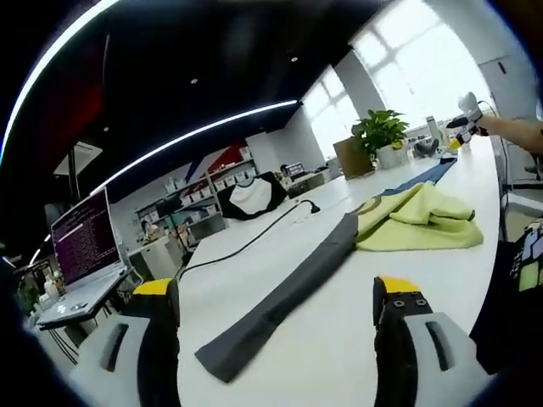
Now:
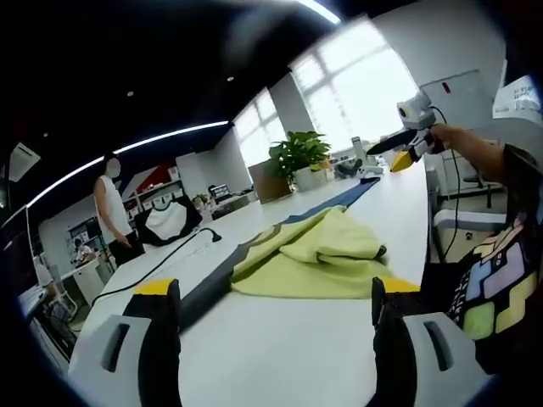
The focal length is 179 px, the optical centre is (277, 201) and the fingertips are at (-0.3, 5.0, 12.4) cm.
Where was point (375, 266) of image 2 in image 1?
[470, 225]
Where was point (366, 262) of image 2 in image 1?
[465, 221]
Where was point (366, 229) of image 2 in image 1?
[458, 199]
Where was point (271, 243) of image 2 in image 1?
[380, 211]
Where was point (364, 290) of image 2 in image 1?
[468, 241]
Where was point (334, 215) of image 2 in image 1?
[430, 188]
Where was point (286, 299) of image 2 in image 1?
[409, 252]
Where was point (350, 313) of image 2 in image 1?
[463, 258]
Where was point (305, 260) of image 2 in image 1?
[417, 222]
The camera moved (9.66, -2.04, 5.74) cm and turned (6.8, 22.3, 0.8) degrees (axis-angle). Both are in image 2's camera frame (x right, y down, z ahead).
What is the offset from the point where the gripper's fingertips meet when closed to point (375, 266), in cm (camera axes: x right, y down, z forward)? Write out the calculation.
Match in image 1: (470, 225)
Lens distortion: too large to triangulate
Depth ≈ 16.5 cm
Right of the camera ≈ 10.7 cm
Down from the camera ≈ 7.1 cm
Offset = (right, down, depth) - fingertips = (10.7, 7.1, 16.5) - (-0.3, 5.0, 12.4) = (11.0, 2.1, 4.1) cm
Between the fingers? no
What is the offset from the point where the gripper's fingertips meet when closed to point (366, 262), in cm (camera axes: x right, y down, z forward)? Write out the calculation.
Match in image 1: (465, 221)
Lens distortion: too large to triangulate
Depth ≈ 17.3 cm
Right of the camera ≈ 9.9 cm
Down from the camera ≈ 6.8 cm
Offset = (right, down, depth) - fingertips = (9.9, 6.8, 17.3) - (-0.3, 5.0, 12.4) = (10.2, 1.8, 4.9) cm
Between the fingers? no
